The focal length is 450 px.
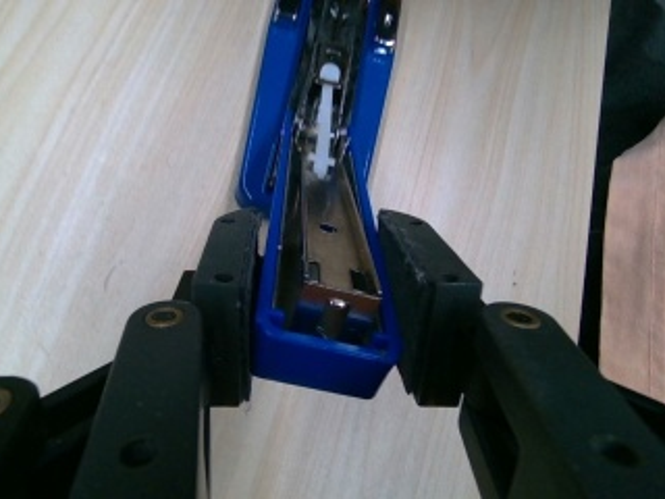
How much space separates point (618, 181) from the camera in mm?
219

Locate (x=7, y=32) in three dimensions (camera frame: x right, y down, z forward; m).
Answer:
(-0.138, -0.092, 0.177)

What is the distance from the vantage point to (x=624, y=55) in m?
0.28

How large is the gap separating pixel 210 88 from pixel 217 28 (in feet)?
0.11

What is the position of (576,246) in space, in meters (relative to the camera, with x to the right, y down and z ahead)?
(0.104, -0.001, 0.204)

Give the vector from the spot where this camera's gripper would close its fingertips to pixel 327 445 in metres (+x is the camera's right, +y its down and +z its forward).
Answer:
(-0.001, 0.066, 0.044)

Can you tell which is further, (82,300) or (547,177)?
(547,177)

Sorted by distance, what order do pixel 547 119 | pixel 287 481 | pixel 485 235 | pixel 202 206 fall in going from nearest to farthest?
pixel 287 481
pixel 202 206
pixel 485 235
pixel 547 119

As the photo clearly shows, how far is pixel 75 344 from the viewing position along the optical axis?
14.7 cm

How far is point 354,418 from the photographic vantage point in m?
0.16

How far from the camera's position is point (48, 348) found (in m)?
0.14

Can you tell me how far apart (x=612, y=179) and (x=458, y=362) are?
18.2cm

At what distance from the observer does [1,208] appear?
15.5cm

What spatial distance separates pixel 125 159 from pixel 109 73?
4.1 cm

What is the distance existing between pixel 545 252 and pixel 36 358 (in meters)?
0.20

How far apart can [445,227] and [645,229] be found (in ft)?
0.30

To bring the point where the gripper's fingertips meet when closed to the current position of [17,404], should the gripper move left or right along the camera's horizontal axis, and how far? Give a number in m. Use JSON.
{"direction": "left", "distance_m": 0.040}

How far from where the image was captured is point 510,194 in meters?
0.20

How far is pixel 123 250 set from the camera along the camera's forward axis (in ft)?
0.53

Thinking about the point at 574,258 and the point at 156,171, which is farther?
the point at 574,258

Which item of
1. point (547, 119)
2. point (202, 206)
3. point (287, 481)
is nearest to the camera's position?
point (287, 481)

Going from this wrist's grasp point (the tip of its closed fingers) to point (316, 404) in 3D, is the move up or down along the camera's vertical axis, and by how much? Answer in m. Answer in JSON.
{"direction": "down", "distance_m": 0.053}

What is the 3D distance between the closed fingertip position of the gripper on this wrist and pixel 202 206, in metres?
0.08

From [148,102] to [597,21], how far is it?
0.23 meters

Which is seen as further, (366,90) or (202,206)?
(366,90)

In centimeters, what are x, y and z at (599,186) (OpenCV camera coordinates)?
(12.5, -3.0, 22.4)

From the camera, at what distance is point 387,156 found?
0.20m
